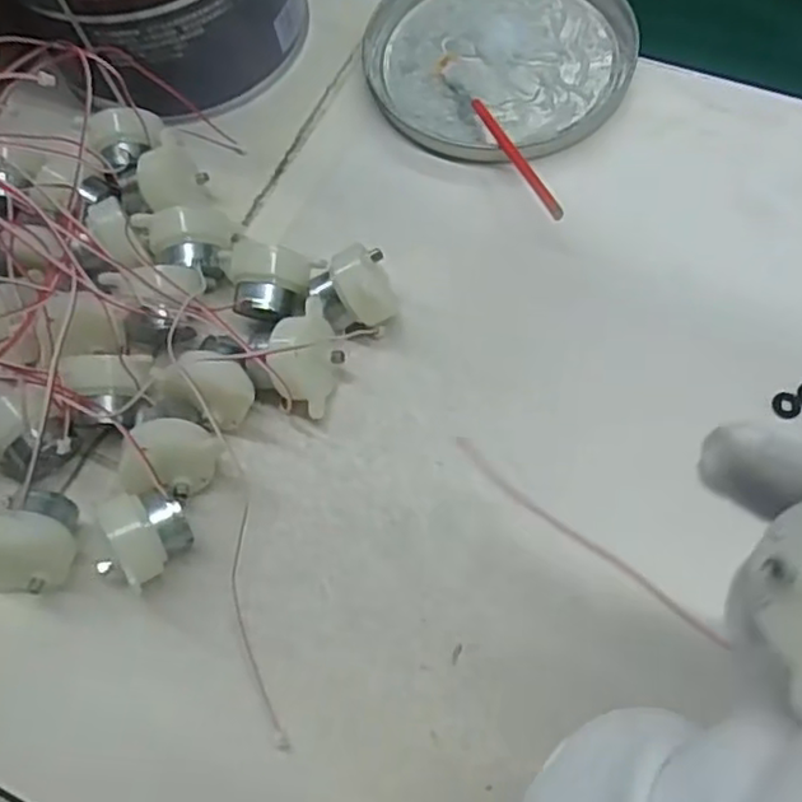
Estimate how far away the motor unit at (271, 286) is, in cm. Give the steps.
Endpoints: (227, 273), (309, 293)
Physical span: about 3.5 cm
Apparent span = sqrt((309 - 227)^2 + (293 - 273)^2) = 84 px
Focal length: about 790 px
Depth = focal length * physical span / apparent span = 790 * 3.5 / 84 = 32.9 cm
